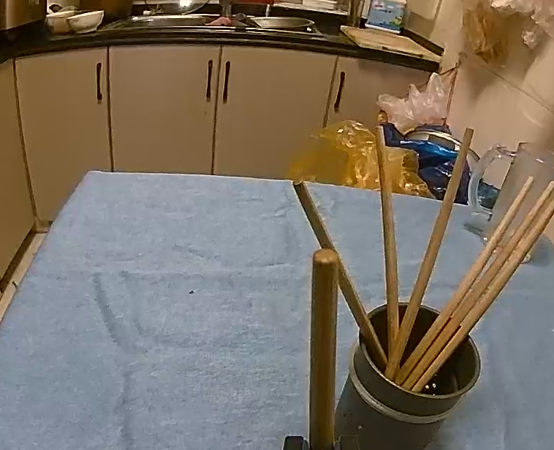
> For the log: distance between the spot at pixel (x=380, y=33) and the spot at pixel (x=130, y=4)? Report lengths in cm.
98 centimetres or so.
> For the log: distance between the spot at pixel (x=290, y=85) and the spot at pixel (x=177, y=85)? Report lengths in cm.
37 centimetres or so.
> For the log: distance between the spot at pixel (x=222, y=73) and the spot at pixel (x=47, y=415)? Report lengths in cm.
128 centimetres or so.
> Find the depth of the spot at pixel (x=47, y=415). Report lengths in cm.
Its depth is about 29 centimetres.
